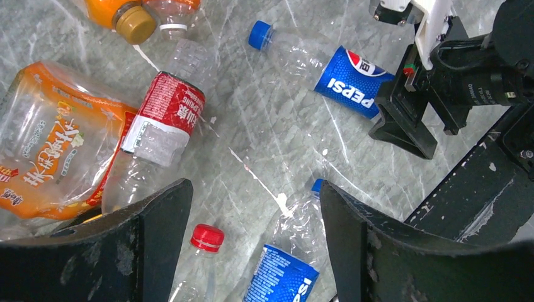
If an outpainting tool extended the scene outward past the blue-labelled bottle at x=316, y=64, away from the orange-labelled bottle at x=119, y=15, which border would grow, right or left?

right

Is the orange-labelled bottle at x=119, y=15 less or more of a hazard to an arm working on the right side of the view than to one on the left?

less

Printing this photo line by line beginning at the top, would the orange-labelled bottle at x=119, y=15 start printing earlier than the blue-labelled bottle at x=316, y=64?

yes

